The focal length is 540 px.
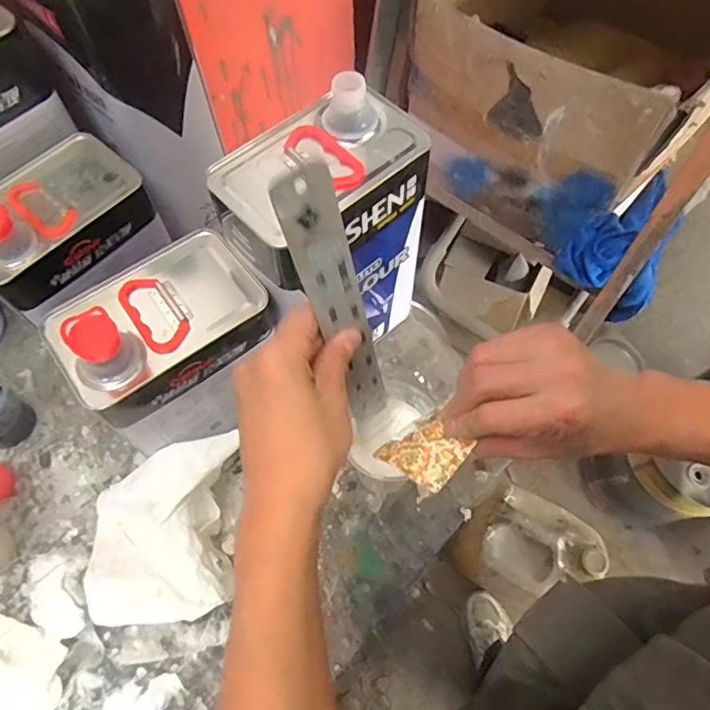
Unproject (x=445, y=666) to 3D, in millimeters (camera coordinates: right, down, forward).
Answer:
(208, 712, 1239)

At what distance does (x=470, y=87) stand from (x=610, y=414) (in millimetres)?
552

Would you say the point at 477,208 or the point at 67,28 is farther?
the point at 477,208

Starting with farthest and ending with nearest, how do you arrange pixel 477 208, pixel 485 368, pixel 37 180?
1. pixel 477 208
2. pixel 37 180
3. pixel 485 368

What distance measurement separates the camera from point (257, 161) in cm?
43.5

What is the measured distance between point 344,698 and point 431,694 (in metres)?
0.197

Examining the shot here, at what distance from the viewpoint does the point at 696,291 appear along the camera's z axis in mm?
1670

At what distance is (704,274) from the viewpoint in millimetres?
1686

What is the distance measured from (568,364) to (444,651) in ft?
3.797

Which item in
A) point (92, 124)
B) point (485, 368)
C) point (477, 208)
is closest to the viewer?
point (485, 368)

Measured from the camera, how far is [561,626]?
381 millimetres

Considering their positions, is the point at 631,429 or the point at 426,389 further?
the point at 426,389

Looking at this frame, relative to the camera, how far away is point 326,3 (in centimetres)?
69.5

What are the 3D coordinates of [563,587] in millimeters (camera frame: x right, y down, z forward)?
(151, 168, 393)

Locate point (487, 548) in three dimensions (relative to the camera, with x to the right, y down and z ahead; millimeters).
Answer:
(257, 374, 1050)

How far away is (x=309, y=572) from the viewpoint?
10.44 inches

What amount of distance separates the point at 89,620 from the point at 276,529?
0.331 m

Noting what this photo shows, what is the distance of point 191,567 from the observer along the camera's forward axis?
485 millimetres

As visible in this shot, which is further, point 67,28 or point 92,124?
point 92,124

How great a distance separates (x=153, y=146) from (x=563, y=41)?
778 mm

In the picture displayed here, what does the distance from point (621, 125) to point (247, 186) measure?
1.536 ft

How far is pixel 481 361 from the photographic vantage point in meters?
0.333

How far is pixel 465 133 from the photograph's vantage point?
78.1 centimetres
